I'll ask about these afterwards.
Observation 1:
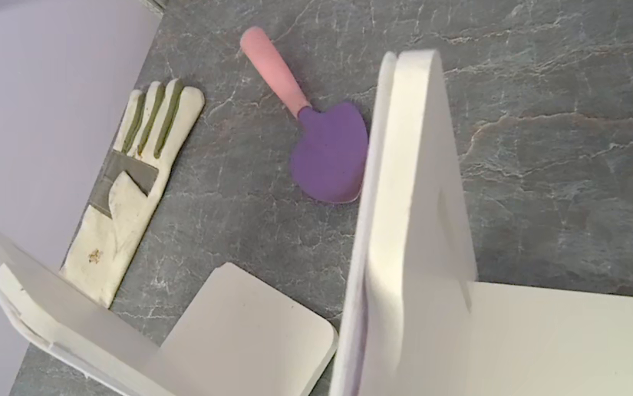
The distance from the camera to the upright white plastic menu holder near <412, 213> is 12.4cm.
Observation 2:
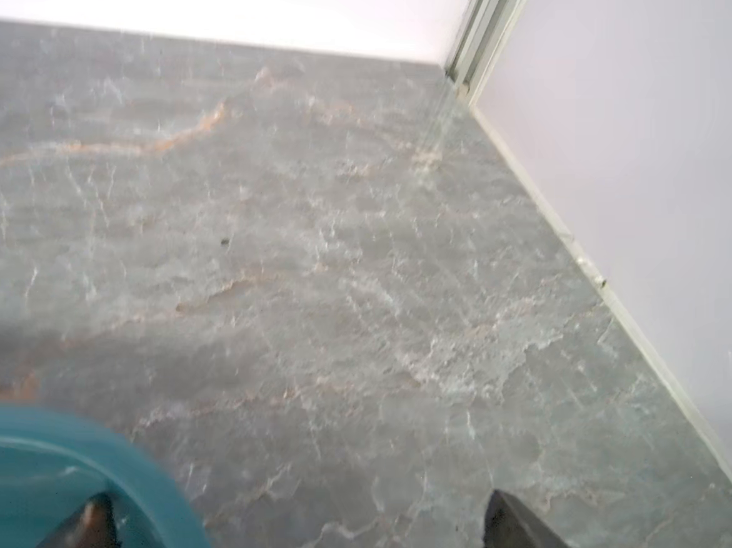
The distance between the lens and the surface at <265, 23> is 38.3cm.
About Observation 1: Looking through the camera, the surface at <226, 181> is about 49.6cm away.
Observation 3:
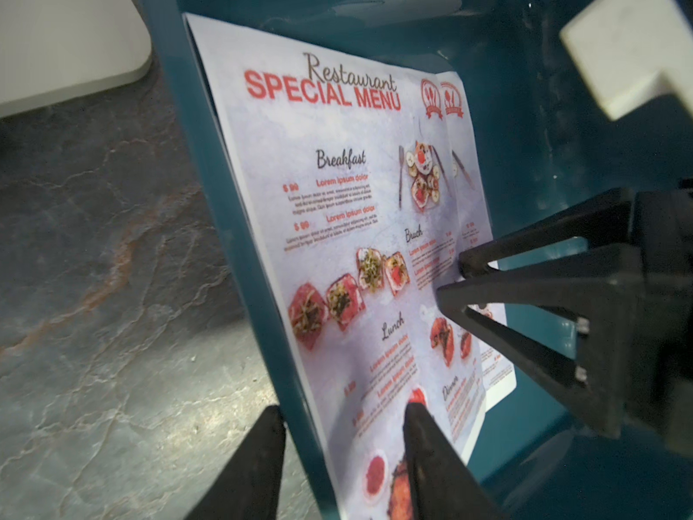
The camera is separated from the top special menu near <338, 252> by 11.1cm.
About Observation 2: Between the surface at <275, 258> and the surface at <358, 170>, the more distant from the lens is the surface at <358, 170>.
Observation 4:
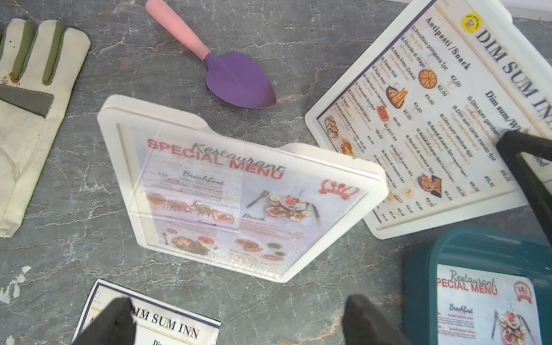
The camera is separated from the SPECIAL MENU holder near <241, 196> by 20.8cm.
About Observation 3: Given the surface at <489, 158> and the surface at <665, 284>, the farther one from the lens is the surface at <489, 158>.
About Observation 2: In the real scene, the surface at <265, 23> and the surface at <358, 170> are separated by 19.4cm, point to point.
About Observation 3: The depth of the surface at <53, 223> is 11.9cm.
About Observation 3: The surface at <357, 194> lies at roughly 11.7cm from the camera.
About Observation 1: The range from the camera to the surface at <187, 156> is 55.0cm.
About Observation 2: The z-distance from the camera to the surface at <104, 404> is 15.1cm.
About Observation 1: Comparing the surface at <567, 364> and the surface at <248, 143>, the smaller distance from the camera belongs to the surface at <567, 364>.
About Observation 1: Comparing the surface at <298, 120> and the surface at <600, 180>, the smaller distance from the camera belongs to the surface at <600, 180>.
